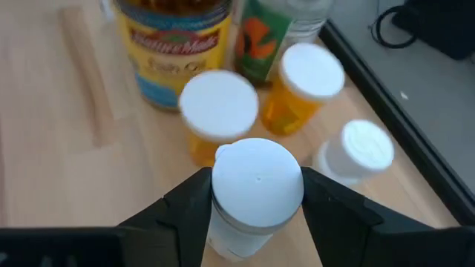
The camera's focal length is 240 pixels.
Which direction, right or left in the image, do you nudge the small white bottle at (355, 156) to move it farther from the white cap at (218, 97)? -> Right.
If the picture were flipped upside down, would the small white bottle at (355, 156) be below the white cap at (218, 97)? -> No.
